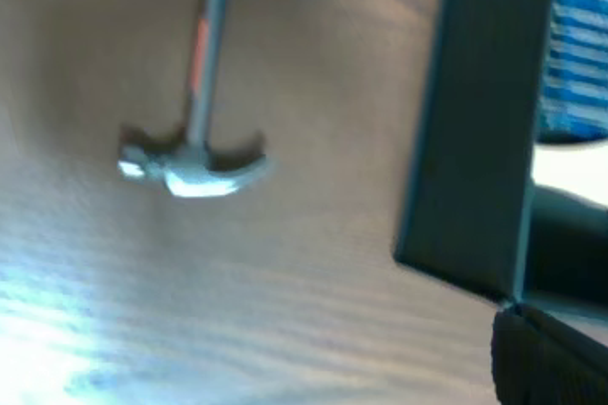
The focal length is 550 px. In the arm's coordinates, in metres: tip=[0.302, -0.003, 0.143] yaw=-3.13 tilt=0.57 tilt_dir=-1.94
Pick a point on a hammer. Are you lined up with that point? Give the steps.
Hammer: at (175, 161)
Going straight down, the gripper lands at: (144, 233)
Offset right in the picture: about 0.011 m
Offset up in the picture: about 0.031 m
Picture right, in the arm's axes = (cos(yaw), sin(yaw)) = (cos(-3.13), sin(-3.13)) = (-1.000, -0.012)
Picture up, in the arm's axes = (-sin(yaw), cos(yaw)) = (0.012, -1.000)
Move = offset right * picture right + offset up * picture up = 0.011 * (-1.000, -0.012) + 0.031 * (0.012, -1.000) = (-0.011, -0.031) m
Goal = tip + move = (0.302, -0.003) + (-0.011, -0.031) = (0.291, -0.034) m
Distance to move = sqrt((-0.011)^2 + (-0.031)^2) = 0.033 m
Lined up (within 0.02 m)? 0.033 >= 0.02, so no
